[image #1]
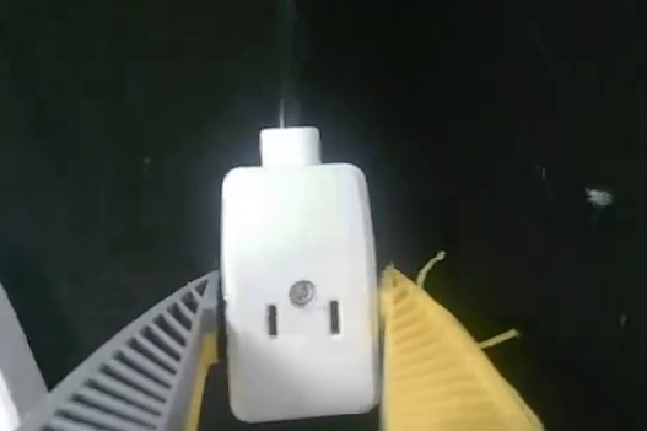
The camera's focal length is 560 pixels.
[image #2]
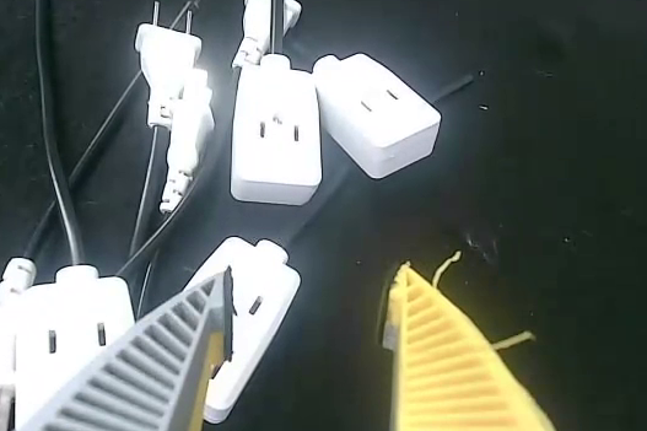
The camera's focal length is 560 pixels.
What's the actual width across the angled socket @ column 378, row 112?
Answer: 3 centimeters
